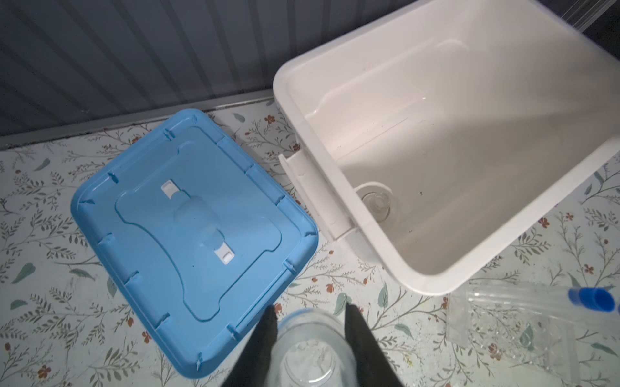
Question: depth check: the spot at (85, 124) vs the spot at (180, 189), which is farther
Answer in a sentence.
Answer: Out of the spot at (85, 124) and the spot at (180, 189), the one further from the camera is the spot at (85, 124).

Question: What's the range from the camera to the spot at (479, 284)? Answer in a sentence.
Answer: In this image, the depth of the spot at (479, 284) is roughly 31.6 cm.

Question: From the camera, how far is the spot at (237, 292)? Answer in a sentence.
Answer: The spot at (237, 292) lies at roughly 30.4 cm from the camera.

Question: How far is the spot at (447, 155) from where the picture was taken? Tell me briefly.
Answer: The depth of the spot at (447, 155) is 38.0 cm.

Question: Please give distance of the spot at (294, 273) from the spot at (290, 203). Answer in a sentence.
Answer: The estimated distance from the spot at (290, 203) to the spot at (294, 273) is 10.0 cm.

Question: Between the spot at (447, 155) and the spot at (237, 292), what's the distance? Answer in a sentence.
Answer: The actual distance between the spot at (447, 155) and the spot at (237, 292) is close to 39.8 cm.

